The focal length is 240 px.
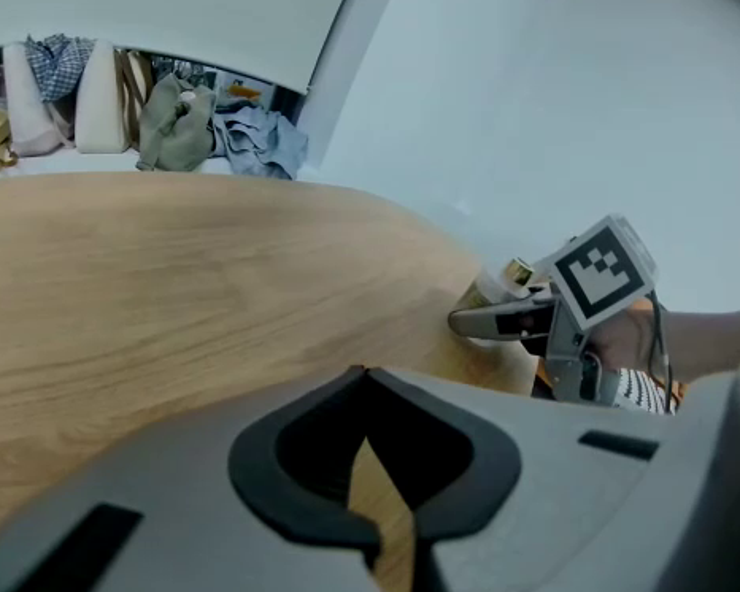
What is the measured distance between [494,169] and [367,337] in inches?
59.21

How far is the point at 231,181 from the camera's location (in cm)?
30.3

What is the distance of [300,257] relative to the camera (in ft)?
0.789

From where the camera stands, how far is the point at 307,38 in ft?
1.635

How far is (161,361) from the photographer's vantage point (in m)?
0.113

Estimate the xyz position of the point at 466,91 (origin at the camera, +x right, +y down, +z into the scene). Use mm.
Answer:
(473, -958, 845)

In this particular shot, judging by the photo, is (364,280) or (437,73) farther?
(437,73)

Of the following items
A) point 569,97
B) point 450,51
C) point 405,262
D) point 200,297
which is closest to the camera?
point 200,297

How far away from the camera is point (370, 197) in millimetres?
524

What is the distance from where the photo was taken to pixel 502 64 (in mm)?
832

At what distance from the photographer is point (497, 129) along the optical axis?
112.8cm

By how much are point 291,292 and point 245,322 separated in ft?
0.166

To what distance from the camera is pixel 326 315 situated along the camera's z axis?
0.199m

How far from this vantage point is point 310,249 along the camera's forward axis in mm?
259

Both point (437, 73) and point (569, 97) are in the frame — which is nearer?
point (437, 73)

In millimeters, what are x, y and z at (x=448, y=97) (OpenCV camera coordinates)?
(361, -869, 815)

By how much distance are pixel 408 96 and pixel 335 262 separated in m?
0.849

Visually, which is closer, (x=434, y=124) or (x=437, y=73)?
(x=437, y=73)

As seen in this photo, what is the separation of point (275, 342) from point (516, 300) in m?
0.219

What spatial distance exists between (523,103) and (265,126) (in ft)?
4.678

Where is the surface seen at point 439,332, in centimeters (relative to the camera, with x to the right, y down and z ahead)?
(7.1, 3.9, 24.5)

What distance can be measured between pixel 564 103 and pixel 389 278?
1.597m

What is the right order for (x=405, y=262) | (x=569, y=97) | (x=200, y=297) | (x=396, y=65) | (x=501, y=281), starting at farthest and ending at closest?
1. (x=569, y=97)
2. (x=396, y=65)
3. (x=405, y=262)
4. (x=501, y=281)
5. (x=200, y=297)
